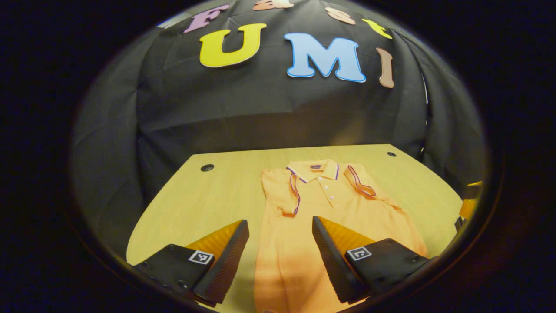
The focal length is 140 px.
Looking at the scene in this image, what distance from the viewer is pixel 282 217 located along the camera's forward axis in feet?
0.917

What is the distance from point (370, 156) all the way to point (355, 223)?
43.5 cm

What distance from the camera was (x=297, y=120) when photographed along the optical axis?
23.56 inches

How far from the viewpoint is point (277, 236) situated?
9.16 inches

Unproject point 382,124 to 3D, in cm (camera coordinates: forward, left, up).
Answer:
(60.9, -59.9, 22.6)

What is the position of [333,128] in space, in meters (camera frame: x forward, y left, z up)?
(0.620, -0.268, 0.174)

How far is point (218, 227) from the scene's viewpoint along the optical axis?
251 mm

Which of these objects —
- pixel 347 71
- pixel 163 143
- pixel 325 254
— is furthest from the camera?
pixel 163 143

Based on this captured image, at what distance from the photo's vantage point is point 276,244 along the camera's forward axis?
0.703 ft

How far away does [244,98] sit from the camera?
548 mm

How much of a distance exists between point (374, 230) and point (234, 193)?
37.0 cm

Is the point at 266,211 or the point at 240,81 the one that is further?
the point at 240,81

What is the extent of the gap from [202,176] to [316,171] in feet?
1.296

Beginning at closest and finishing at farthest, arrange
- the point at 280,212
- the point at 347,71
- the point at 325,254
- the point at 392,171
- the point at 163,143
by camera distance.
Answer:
the point at 325,254 → the point at 280,212 → the point at 392,171 → the point at 347,71 → the point at 163,143

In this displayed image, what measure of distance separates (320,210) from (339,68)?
669 mm

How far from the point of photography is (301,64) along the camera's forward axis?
18.77 inches

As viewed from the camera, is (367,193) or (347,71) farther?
(347,71)

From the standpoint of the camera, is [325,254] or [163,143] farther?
[163,143]

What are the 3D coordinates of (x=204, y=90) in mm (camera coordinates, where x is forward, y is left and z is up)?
(517, 350, 372)

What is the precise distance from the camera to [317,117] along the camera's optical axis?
59.3 cm

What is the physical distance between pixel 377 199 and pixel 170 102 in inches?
38.86

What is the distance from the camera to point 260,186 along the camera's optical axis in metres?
0.394

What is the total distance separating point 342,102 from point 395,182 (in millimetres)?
461
